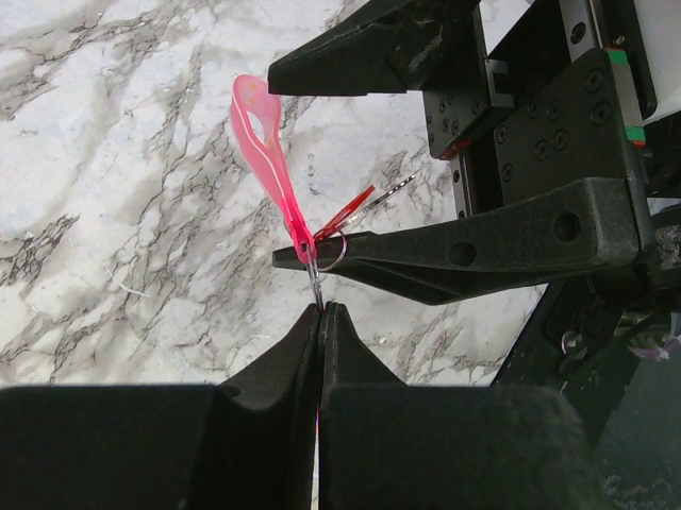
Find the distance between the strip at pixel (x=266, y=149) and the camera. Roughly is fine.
17 centimetres
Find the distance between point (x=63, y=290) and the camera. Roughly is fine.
32 centimetres
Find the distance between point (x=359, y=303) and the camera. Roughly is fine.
38 centimetres
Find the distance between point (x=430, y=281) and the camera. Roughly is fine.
16 centimetres
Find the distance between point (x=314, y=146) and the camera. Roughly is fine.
41 centimetres
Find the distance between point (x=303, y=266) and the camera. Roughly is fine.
17 centimetres
